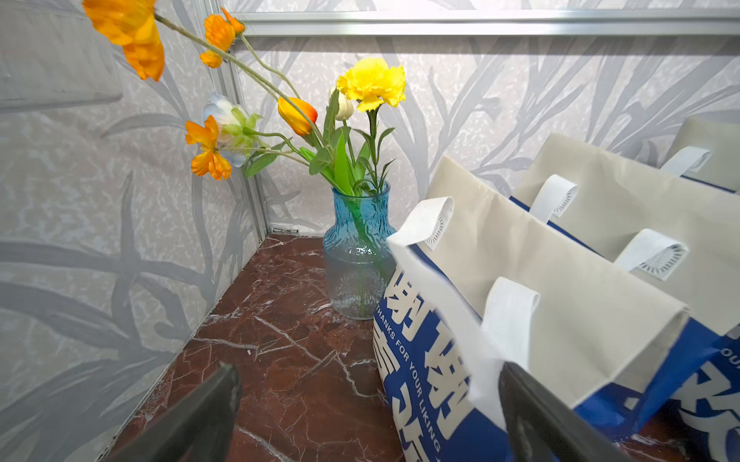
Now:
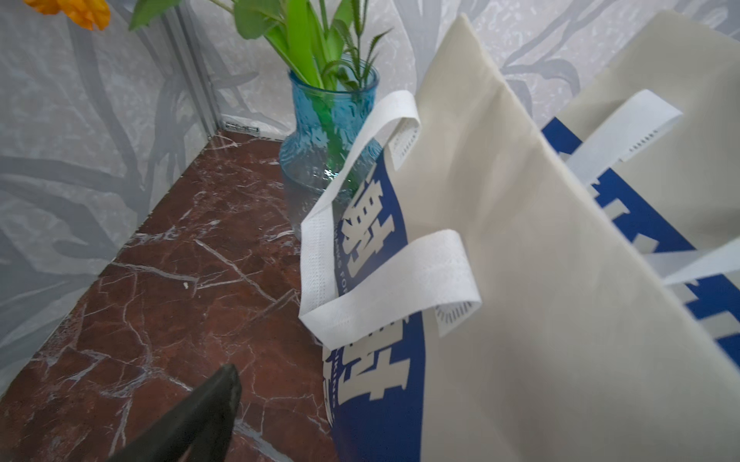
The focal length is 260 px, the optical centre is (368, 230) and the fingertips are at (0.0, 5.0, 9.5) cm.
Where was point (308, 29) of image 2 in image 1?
[345, 164]
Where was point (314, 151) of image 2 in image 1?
[349, 236]
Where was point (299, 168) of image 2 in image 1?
[339, 249]
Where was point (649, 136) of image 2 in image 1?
[567, 200]
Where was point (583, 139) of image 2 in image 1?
[530, 206]
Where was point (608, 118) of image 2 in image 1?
[538, 192]
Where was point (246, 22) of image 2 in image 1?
[312, 167]
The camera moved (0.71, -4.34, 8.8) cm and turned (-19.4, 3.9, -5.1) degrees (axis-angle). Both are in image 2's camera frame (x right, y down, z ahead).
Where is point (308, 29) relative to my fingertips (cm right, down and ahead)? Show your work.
Match in image 1: (345, 164)
Lens distortion: small
Without the rotation = (345, 164) rotated by (19.4, -3.9, 5.1) degrees = (333, 53)
Parallax in x = 333 - 308 = 25 px
Pixels from centre = 333 - 368 = -35 px
Depth = (focal length · move right - pixels from centre · move ahead) / parallax = (260 · 0.71 - (-35) · 8.8) / 25 = (184.6 - (-308)) / 25 = 492.6 / 25 = 19.7 cm
Right of the camera ≈ -4.5 cm
Down from the camera ≈ -14.3 cm
From the fingertips = (right, down, depth) - fingertips = (-4.5, -14.3, 19.7) - (0.0, 5.0, 9.5) = (-4.5, -19.3, 10.2) cm
Is that point where the fingertips would close? no
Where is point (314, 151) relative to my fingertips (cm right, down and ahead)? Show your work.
Match in image 1: (349, 236)
Lens distortion: small
Without the rotation = (349, 236) rotated by (19.4, -3.9, 5.1) degrees = (333, 142)
Parallax in x = 333 - 314 = 19 px
Pixels from centre = 333 - 368 = -35 px
Depth = (focal length · move right - pixels from centre · move ahead) / parallax = (260 · 0.71 - (-35) · 8.8) / 19 = (184.6 - (-308)) / 19 = 492.6 / 19 = 25.9 cm
Right of the camera ≈ -5.4 cm
Down from the camera ≈ -7.4 cm
From the fingertips = (right, down, depth) - fingertips = (-5.4, -7.4, 25.9) - (0.0, 5.0, 9.5) = (-5.4, -12.4, 16.4) cm
Is that point where the fingertips would close? no
